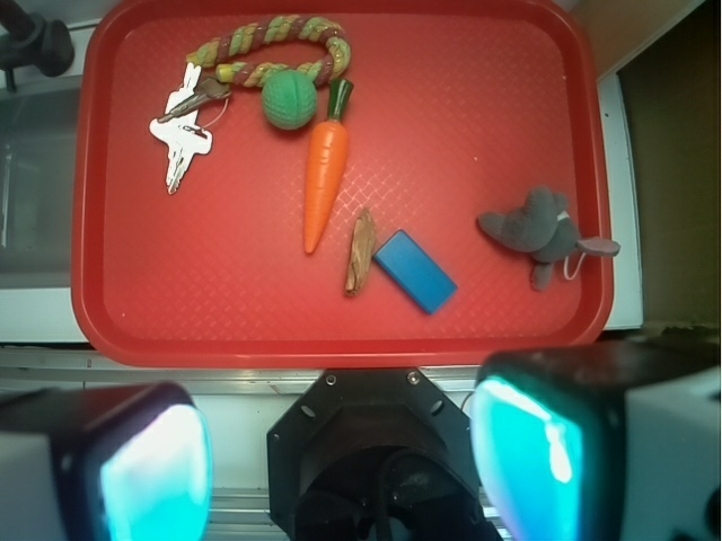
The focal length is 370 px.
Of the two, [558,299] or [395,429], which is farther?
[558,299]

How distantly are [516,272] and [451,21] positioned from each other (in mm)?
211

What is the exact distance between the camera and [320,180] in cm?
26.3

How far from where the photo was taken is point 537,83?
293 millimetres

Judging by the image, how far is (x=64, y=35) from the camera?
0.274 m

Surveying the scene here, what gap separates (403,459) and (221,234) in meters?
0.197

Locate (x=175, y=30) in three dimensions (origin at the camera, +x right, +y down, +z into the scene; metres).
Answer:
(-0.135, -0.198, 0.285)

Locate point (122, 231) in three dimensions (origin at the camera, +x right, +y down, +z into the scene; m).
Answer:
(-0.168, -0.034, 0.276)

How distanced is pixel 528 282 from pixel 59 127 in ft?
1.288

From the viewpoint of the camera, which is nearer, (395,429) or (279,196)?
(395,429)

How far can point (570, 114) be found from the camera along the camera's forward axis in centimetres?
29.2

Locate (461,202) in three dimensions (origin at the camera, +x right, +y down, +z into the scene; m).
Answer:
(0.092, -0.057, 0.285)

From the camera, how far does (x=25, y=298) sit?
0.274 m

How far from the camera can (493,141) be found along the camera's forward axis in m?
0.289

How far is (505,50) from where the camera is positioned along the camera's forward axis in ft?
0.963

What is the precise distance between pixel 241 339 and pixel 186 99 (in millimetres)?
187

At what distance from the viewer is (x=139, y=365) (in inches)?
10.38

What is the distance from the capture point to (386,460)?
18.8 centimetres

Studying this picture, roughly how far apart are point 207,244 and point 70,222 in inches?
4.39

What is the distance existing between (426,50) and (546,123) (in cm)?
11.3

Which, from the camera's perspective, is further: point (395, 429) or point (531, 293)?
point (531, 293)
